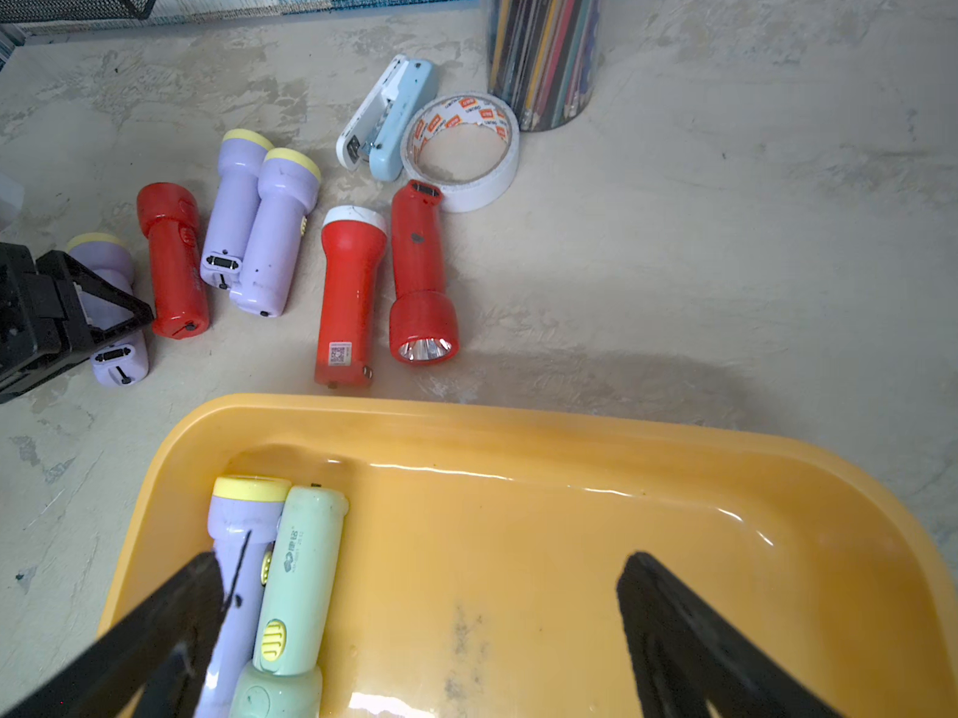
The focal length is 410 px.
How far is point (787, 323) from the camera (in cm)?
25.1
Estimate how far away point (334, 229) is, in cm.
28.7
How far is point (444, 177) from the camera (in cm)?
33.7
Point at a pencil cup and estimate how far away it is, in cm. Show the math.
Location: (544, 58)
Endpoints: (487, 59), (595, 59)
Size in pixels = 595 - 487 = 108 px
Physical size ~ 7.7 cm
Distance from the camera = focal length * physical size / size in pixels = 410 * 7.7 / 108 = 29.2 cm
